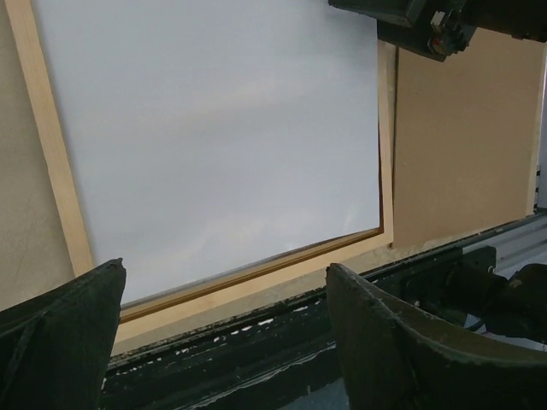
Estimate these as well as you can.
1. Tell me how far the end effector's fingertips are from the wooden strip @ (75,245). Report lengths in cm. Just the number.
18.4
